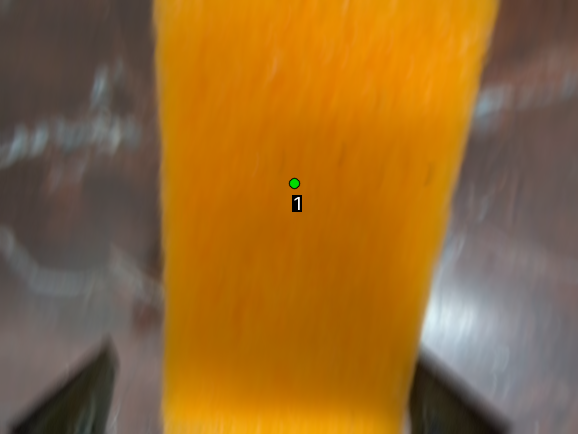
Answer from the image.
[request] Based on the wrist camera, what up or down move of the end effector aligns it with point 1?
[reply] up by 0.058 m
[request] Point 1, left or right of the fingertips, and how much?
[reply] right by 0.009 m
